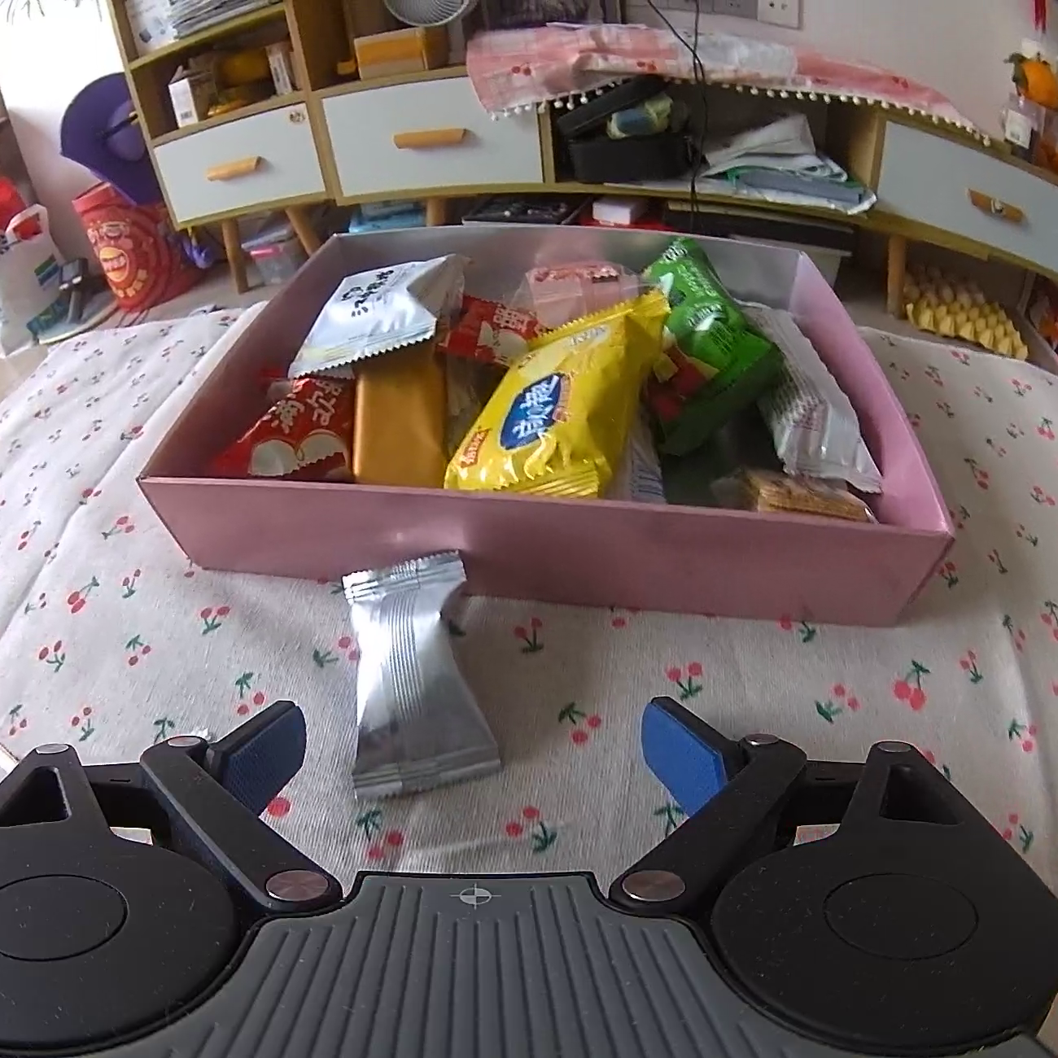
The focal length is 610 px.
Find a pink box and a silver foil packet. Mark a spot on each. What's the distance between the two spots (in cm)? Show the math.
Pink box: at (637, 562), depth: about 16.1 cm
Silver foil packet: at (415, 672), depth: about 15.3 cm
Gap across the image: about 6.5 cm
Depth gap = 16.1 - 15.3 = 0.8 cm
Total distance = sqrt(gap across the image^2 + depth gap^2) = sqrt(6.5^2 + 0.8^2) = 6.5 cm
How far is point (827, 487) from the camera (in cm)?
16.2
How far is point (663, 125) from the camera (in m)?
0.700
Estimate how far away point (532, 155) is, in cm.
79.9
